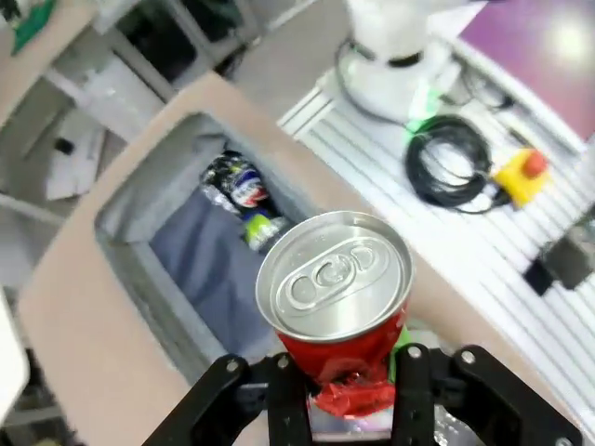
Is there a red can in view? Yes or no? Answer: yes
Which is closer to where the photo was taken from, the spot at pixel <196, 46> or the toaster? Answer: no toaster in this image
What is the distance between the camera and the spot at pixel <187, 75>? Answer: approximately 1.62 metres
